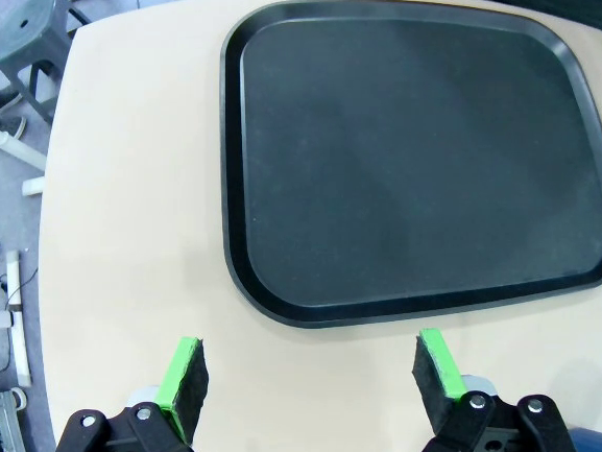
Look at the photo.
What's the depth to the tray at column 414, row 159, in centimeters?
~27.1 centimeters.
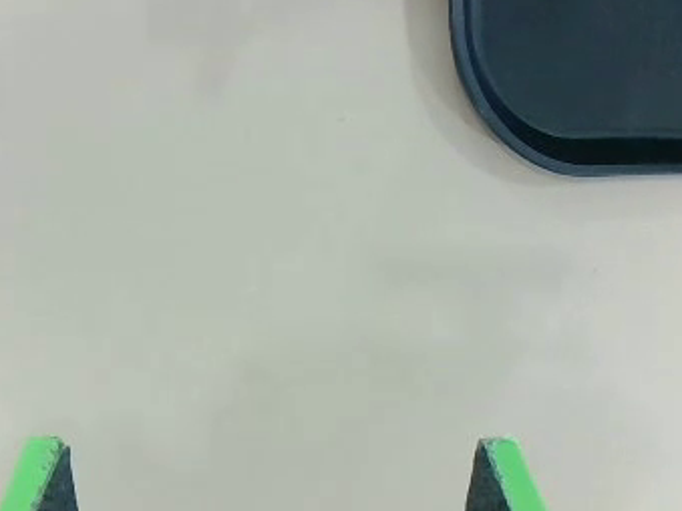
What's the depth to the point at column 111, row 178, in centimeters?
~25.9 centimeters.
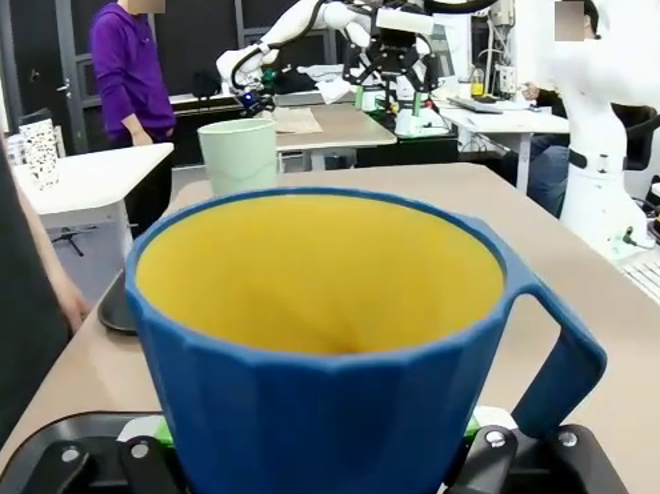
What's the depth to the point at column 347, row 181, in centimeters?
~85.7 centimeters.
